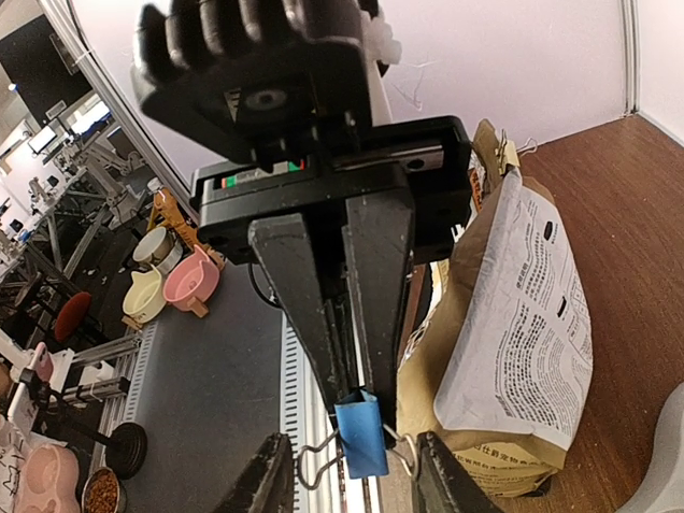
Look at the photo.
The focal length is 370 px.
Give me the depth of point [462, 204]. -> Approximately 133 millimetres.
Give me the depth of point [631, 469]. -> Approximately 249 millimetres.
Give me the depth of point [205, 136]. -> Approximately 66 millimetres.
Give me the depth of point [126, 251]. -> Approximately 3077 millimetres.
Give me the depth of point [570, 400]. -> Approximately 209 millimetres.
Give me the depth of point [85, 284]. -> Approximately 3041 millimetres.
